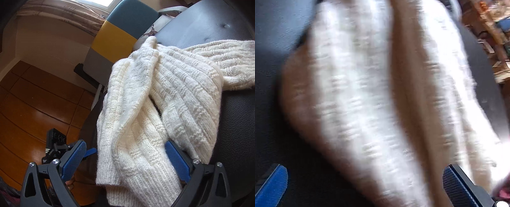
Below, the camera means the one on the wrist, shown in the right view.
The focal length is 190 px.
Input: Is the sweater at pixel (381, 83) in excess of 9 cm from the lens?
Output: Yes
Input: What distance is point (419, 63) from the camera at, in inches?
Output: Roughly 7.5 in from the viewpoint.
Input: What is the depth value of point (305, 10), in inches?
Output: It's about 7.6 in away.
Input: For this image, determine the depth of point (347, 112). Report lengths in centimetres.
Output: That's 14.2 cm.
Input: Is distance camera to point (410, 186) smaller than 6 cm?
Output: No
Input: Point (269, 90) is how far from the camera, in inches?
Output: Estimated at 5.7 in.
